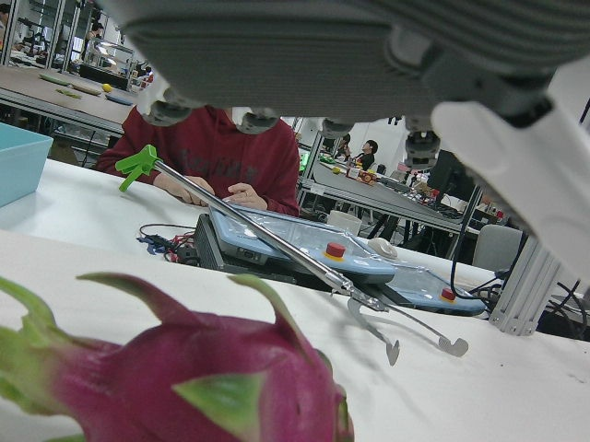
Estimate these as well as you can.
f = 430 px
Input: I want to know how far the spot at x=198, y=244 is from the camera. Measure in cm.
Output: 70.7
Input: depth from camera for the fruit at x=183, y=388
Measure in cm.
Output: 15.9
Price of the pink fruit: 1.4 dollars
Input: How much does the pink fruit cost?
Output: 1.4 dollars
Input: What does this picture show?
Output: A dragon fruit lies on a white table in a busy workspace, with a metal rod with a green end, some devices with red buttons and a seated person behind it, and part of a robot overhead.
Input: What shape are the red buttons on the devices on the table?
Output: Round
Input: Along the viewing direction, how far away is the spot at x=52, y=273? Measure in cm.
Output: 38.3
